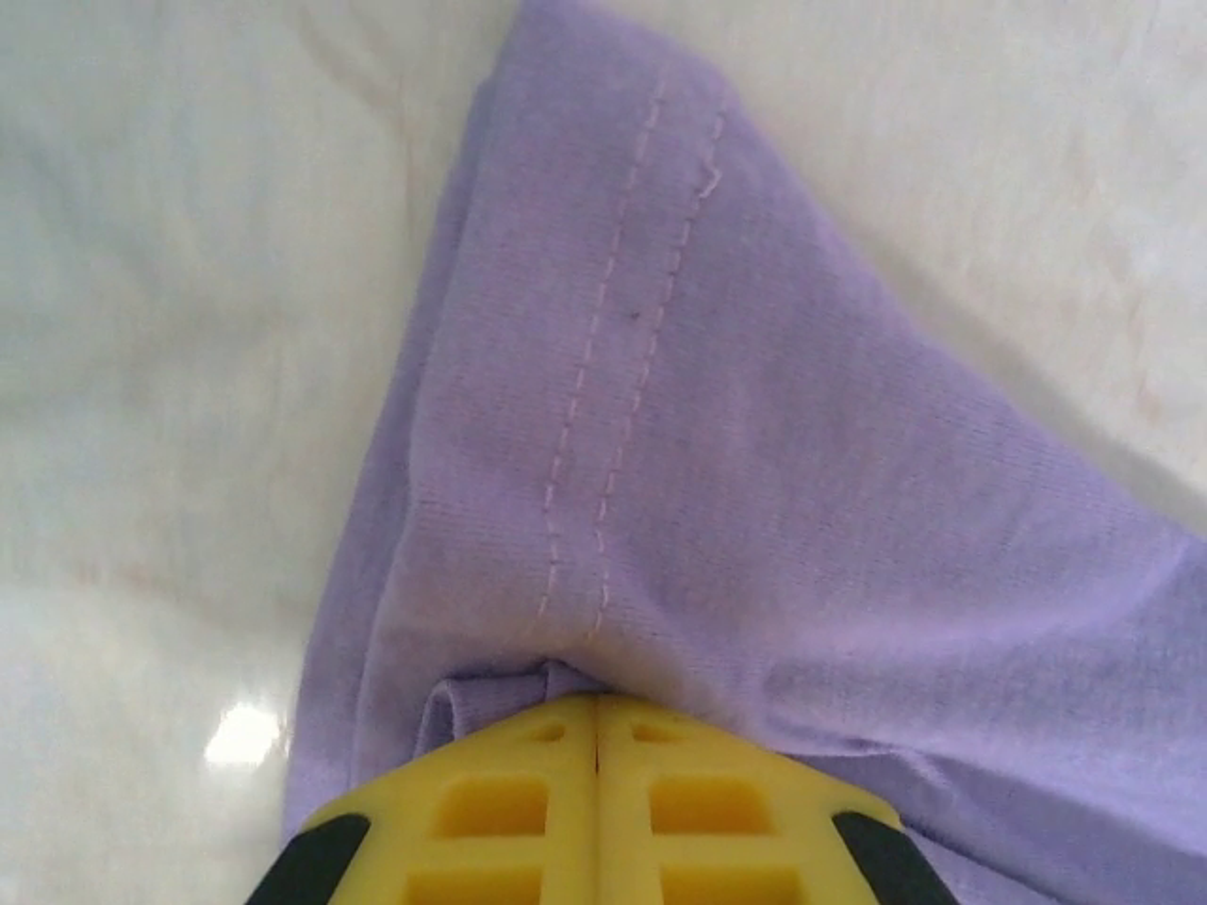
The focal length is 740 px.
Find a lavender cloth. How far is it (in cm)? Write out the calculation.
Position in the image: (676, 470)
Edges: (385, 410), (1123, 492)
Apparent size = sqrt((1123 - 385)^2 + (492 - 410)^2) = 743 px
Actual size ≈ 8.8 cm
Depth = focal length * actual size / apparent size = 740 * 8.8 / 743 = 8.8 cm
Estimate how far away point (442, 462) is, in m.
0.079
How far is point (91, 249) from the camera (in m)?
0.076
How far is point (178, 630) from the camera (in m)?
0.088
